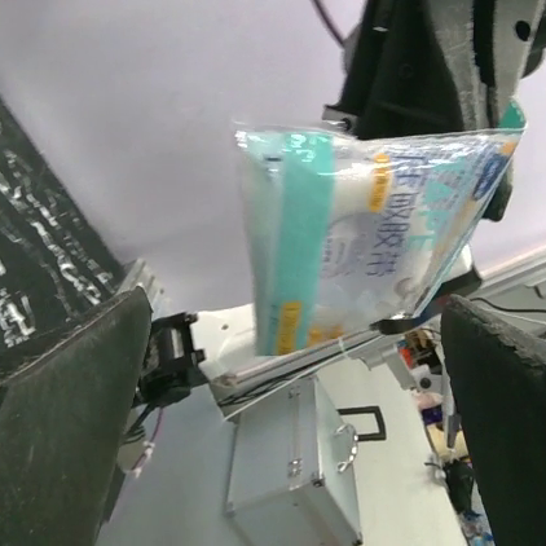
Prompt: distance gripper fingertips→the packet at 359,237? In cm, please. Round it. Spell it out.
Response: Three centimetres.

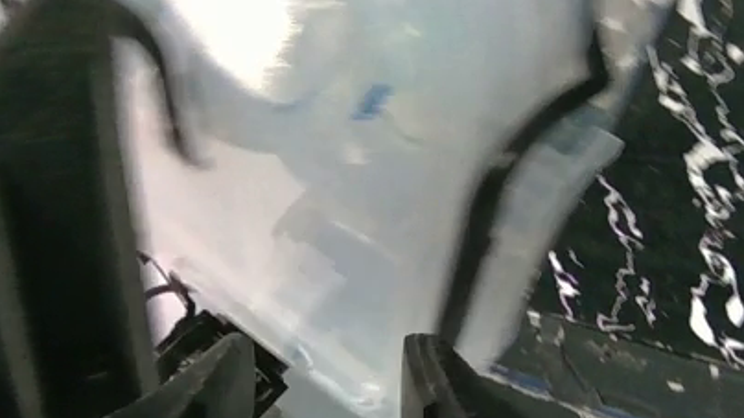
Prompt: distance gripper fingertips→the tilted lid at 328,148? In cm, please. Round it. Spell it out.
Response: Four centimetres.

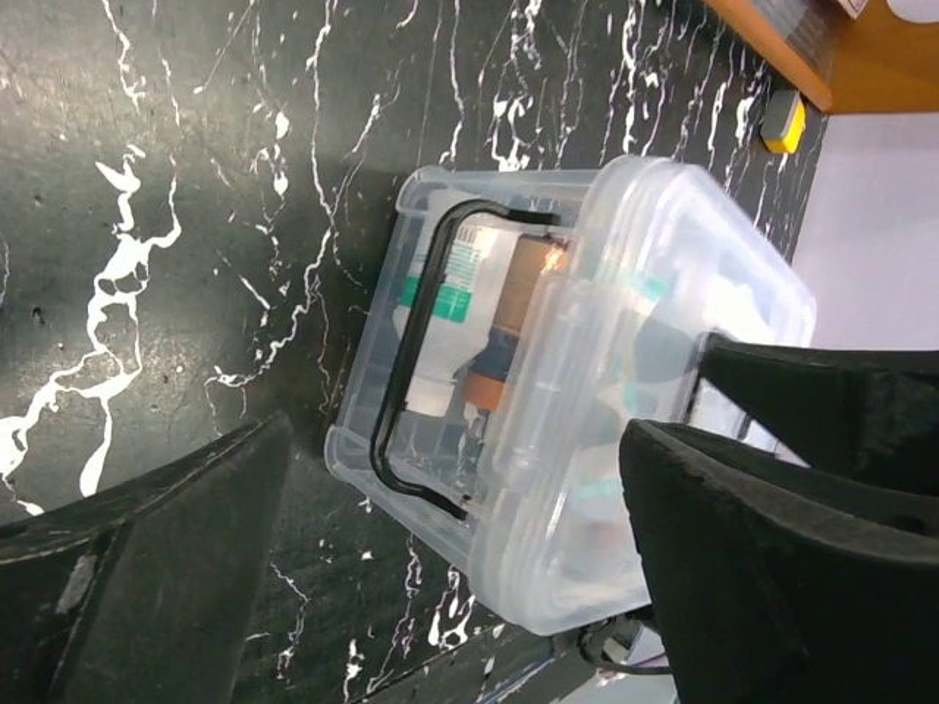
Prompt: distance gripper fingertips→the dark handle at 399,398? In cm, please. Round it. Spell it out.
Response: Six centimetres.

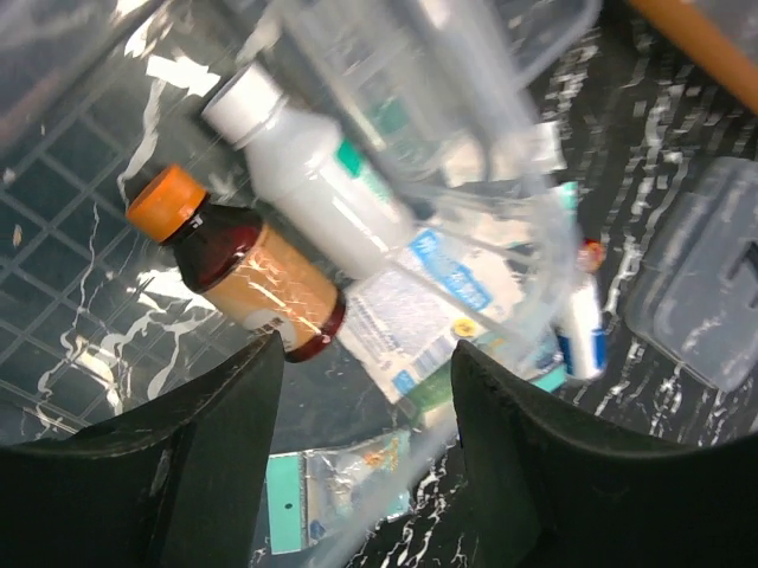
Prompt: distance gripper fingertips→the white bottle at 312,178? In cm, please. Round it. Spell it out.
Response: Eight centimetres.

